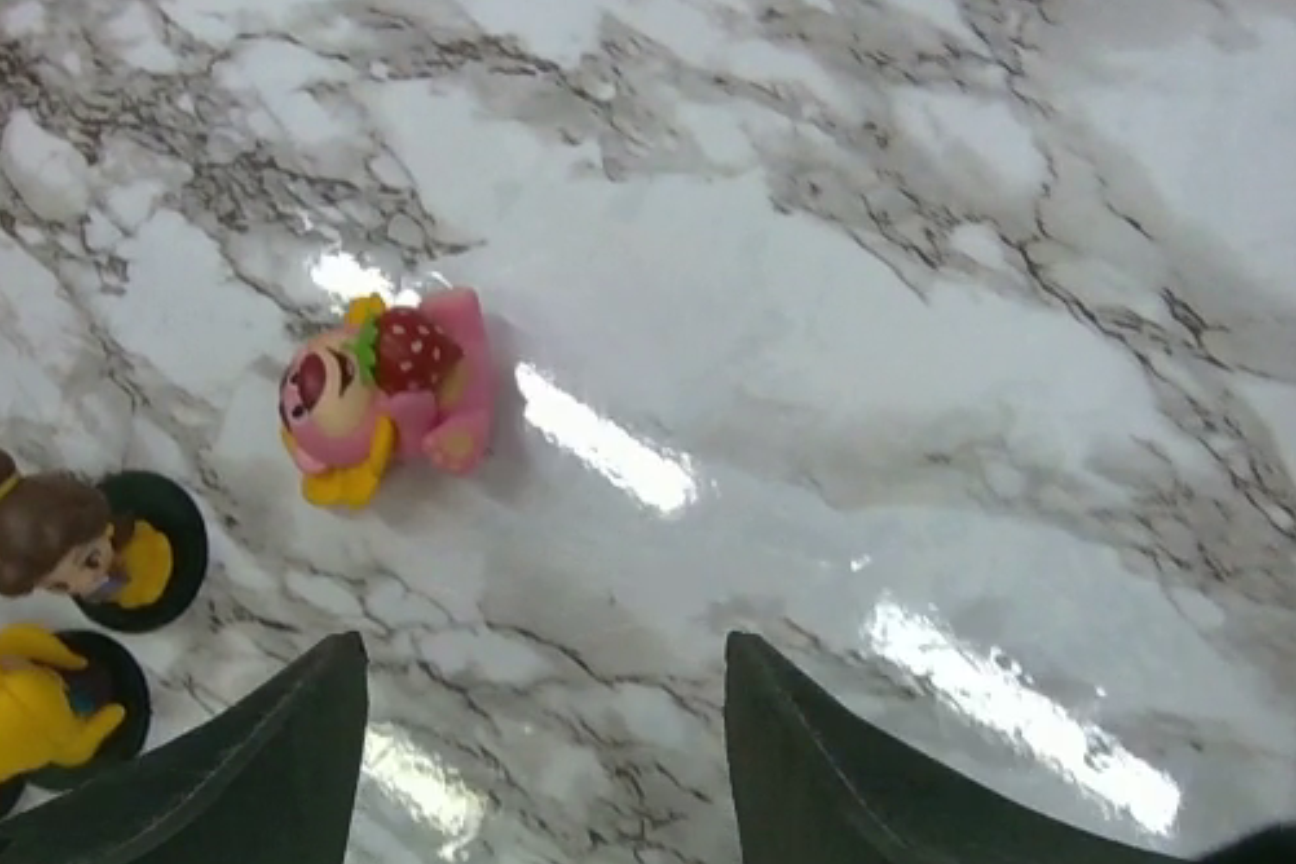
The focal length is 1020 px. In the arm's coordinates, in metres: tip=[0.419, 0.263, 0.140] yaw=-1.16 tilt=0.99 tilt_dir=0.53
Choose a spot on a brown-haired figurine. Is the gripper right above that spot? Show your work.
Brown-haired figurine: pixel (120, 544)
Where the gripper would land: (642, 648)
Offset right in the picture ≈ -0.137 m
Offset up in the picture ≈ 0.029 m
Picture right, in the arm's axes = (cos(yaw), sin(yaw)) = (cos(-1.16), sin(-1.16)) = (0.399, -0.917)
Picture up, in the arm's axes = (-sin(yaw), cos(yaw)) = (0.917, 0.399)
Move = offset right × picture right + offset up × picture up = -0.137 × (0.399, -0.917) + 0.029 × (0.917, 0.399) = (-0.028, 0.137) m
New position = tip + move = (0.419, 0.263) + (-0.028, 0.137) = (0.391, 0.400) m
Length of the move = √((-0.028)² + 0.137²) = 0.140 m
Lined up (within 0.02 m)? 0.140 ≥ 0.02, so no
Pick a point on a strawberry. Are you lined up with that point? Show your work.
Strawberry: pixel (407, 353)
Where the gripper would land: (642, 648)
Offset right in the picture ≈ -0.046 m
Offset up in the picture ≈ 0.068 m
Picture right, in the arm's axes = (cos(yaw), sin(yaw)) = (cos(-1.16), sin(-1.16)) = (0.399, -0.917)
Picture up, in the arm's axes = (-sin(yaw), cos(yaw)) = (0.917, 0.399)
Move = offset right × picture right + offset up × picture up = -0.046 × (0.399, -0.917) + 0.068 × (0.917, 0.399) = (0.044, 0.069) m
New position = tip + move = (0.419, 0.263) + (0.044, 0.069) = (0.463, 0.332) m
Length of the move = √(0.044² + 0.069²) = 0.082 m
Lined up (within 0.02 m)? 0.082 ≥ 0.02, so no
